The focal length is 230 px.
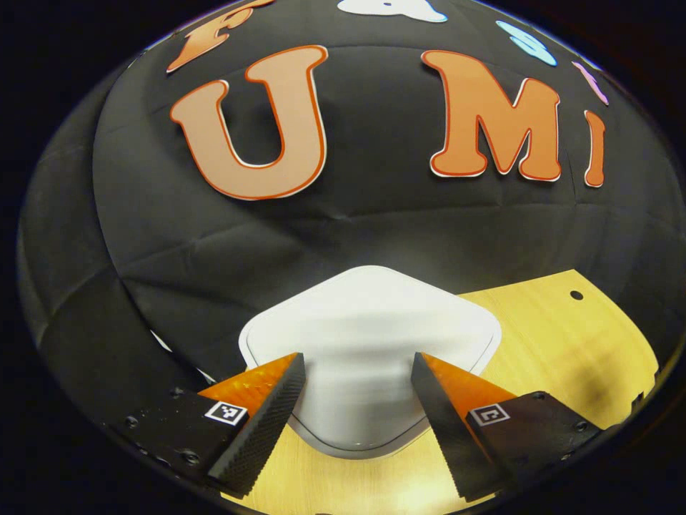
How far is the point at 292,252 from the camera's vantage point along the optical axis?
48.5 cm

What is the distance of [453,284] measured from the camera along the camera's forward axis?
537 millimetres

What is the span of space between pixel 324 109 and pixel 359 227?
25.2cm

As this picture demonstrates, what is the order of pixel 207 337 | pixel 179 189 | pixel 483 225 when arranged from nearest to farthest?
pixel 179 189, pixel 483 225, pixel 207 337

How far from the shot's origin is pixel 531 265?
20.13 inches

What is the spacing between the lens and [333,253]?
1.575ft

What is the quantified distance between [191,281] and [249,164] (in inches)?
13.98

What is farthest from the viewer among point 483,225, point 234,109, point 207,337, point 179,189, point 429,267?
point 207,337

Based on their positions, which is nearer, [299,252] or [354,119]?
[354,119]

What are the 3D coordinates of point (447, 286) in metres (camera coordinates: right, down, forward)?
(0.269, 0.084, 0.542)

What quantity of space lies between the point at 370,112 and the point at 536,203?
43.9 centimetres

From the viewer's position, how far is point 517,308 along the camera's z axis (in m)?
0.48

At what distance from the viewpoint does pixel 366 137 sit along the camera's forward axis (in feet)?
1.07

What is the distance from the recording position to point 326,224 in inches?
16.94

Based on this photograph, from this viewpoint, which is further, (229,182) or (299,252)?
(299,252)

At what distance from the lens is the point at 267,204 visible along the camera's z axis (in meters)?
0.41

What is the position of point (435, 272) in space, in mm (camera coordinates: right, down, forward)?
(218, 41, 509)

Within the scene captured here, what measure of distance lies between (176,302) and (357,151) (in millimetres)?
604

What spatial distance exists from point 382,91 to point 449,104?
11.7 centimetres

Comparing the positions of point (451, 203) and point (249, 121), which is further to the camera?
point (451, 203)

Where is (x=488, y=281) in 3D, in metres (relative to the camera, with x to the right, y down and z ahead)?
(0.403, 0.074, 0.541)

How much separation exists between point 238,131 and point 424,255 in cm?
46.8

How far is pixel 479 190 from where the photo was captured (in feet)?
1.24
